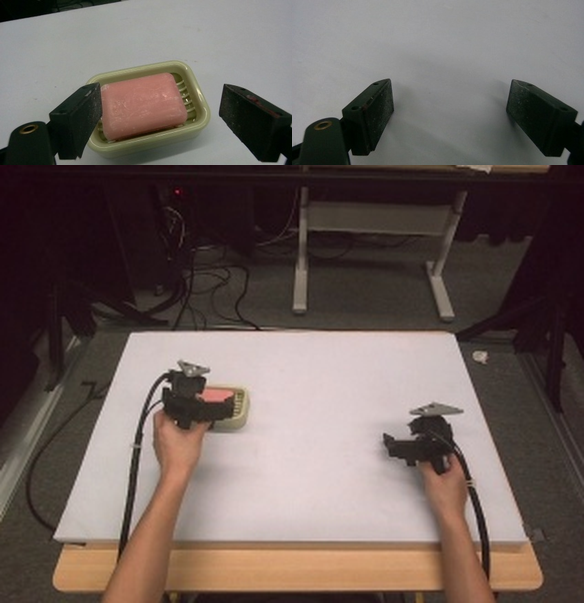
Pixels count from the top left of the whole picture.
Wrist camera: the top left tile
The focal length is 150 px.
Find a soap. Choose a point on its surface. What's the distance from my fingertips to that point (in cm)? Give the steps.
Where the fingertips would meet: at (158, 92), depth ≈ 11.4 cm
Soap: at (142, 103), depth ≈ 13.7 cm
Ahead = object depth − fingertip depth = 13.7 − 11.4 = 2.3 cm
Right of the fingertips ≈ -1.3 cm
Down from the fingertips ≈ 1.2 cm
Distance = √(ahead² + right² + down²) = √(2.3² + (-1.3)² + 1.2²) = 2.9 cm
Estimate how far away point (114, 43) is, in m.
0.238
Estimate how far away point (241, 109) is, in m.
0.076
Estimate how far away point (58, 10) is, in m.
1.289
